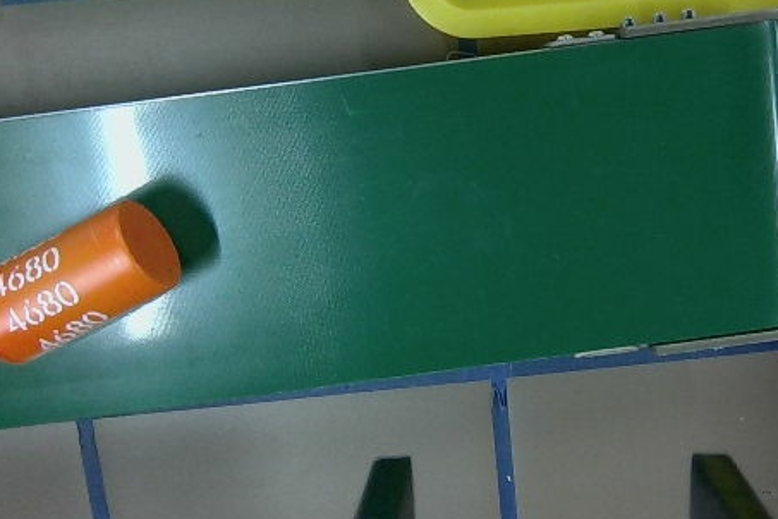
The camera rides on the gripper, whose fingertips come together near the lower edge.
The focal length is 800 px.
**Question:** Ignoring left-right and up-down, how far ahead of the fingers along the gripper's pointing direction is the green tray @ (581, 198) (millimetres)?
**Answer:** 233 mm more.

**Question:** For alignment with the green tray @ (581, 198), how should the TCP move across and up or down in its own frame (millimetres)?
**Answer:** Go 31 mm to the right and 38 mm up.

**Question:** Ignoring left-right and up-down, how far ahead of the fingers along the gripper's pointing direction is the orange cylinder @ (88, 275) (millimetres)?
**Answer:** 203 mm more.

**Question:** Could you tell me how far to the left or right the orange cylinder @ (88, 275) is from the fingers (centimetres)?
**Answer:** Around 19.5 cm to the left.

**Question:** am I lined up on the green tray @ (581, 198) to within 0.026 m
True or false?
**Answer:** false

